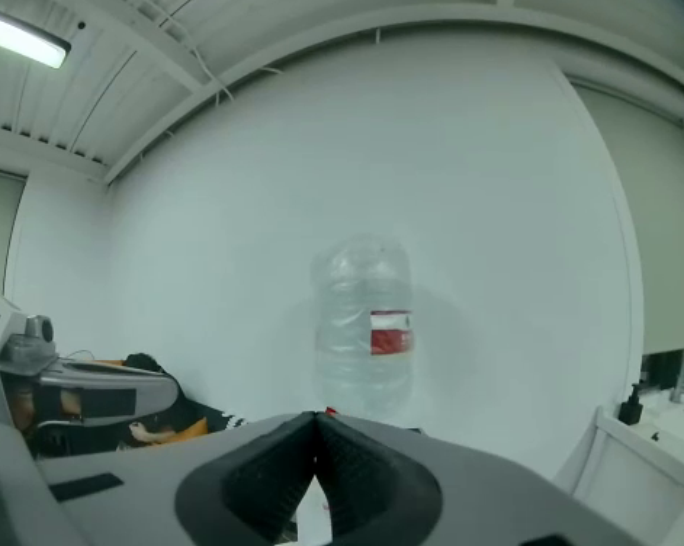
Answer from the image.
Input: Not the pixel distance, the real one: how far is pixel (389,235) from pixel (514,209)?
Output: 18.2 inches
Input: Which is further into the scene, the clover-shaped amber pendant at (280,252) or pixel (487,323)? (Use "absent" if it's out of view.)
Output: absent
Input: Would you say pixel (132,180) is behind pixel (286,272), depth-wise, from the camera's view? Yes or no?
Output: yes
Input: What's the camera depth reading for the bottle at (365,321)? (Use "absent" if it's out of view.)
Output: 18.8 inches
